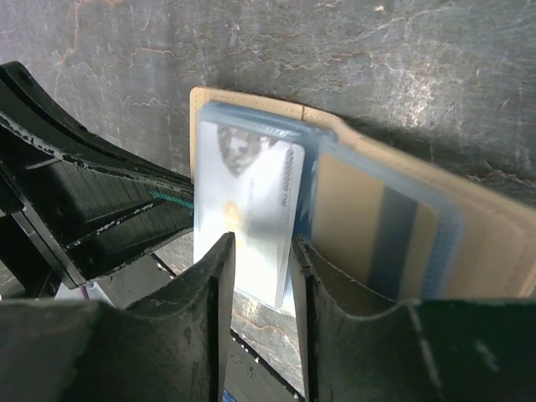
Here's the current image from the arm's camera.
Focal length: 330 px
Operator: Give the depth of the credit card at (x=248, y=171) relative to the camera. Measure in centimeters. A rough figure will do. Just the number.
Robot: 15
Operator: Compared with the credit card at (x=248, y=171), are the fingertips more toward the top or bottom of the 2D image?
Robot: bottom
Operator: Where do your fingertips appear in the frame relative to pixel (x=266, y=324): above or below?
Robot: above
